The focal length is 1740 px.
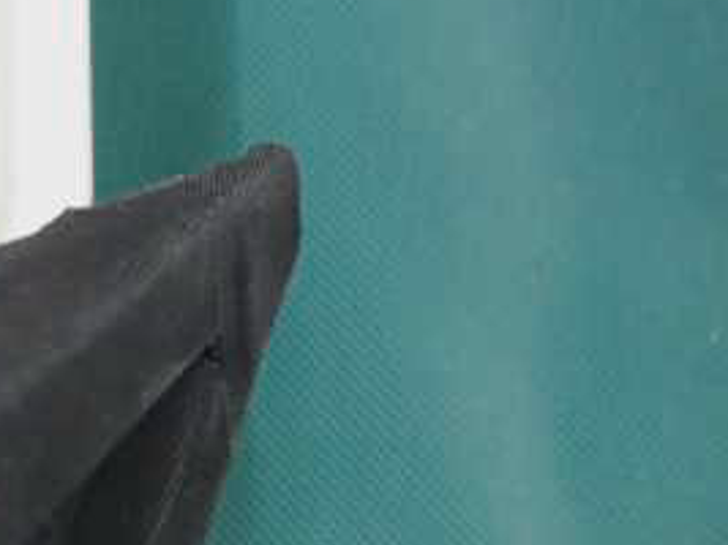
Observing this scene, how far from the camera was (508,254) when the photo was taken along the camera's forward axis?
0.261 m

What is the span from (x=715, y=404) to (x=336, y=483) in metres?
0.057

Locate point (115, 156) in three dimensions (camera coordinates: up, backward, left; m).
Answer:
(0.018, -0.269, 0.038)

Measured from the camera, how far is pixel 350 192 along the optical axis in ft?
0.866

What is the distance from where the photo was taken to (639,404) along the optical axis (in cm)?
25.7

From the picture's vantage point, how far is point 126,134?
269mm

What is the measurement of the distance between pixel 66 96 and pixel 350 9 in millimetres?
55

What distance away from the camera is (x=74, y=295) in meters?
0.121

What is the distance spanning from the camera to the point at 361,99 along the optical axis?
0.265m

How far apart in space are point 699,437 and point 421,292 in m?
0.046

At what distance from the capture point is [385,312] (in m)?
0.262

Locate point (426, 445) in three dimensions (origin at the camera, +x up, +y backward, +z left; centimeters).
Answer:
(-2.5, -26.0, -0.9)

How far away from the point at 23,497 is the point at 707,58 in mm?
173

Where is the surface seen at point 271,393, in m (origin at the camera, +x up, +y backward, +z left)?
(-0.018, -0.263, 0.014)

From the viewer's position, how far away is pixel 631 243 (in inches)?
10.19

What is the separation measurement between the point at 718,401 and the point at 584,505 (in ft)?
0.081

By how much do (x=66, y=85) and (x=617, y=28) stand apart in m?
0.085

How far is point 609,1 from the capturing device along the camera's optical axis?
0.262 metres
